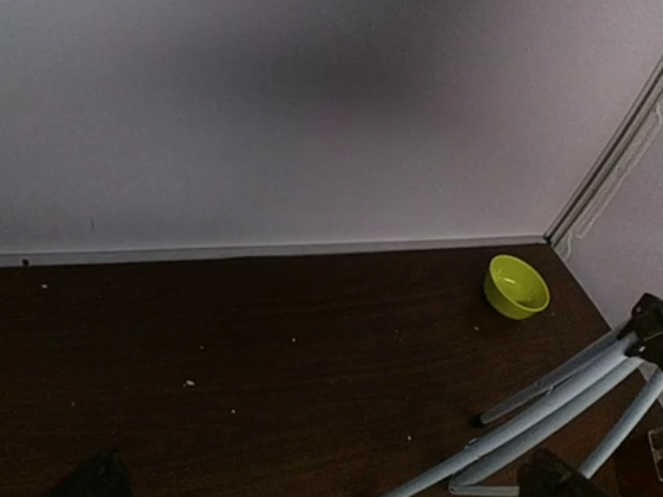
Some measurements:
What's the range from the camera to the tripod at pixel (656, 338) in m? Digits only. 0.250
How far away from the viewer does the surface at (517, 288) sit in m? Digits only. 0.733
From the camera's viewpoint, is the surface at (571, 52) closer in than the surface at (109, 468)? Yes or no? No.
